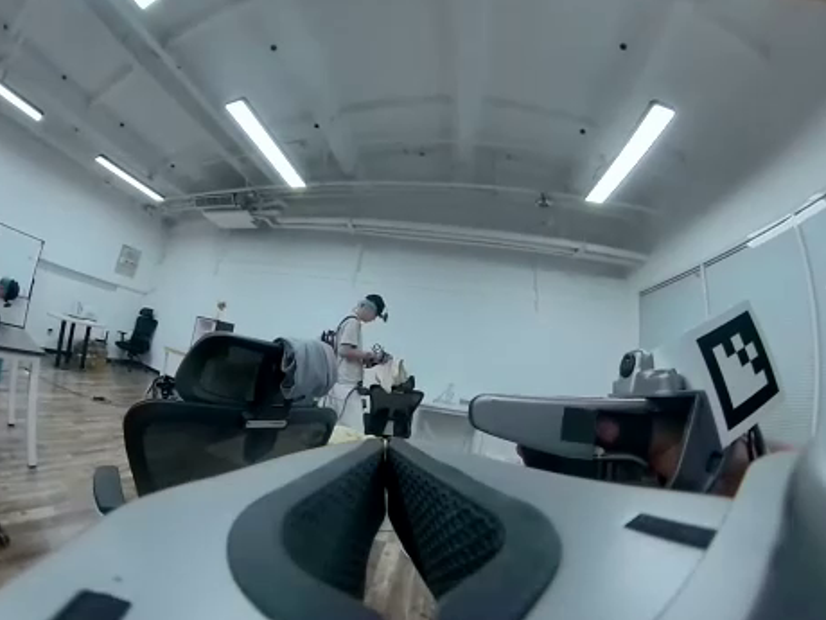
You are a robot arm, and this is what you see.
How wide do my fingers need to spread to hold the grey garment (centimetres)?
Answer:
10.8 centimeters
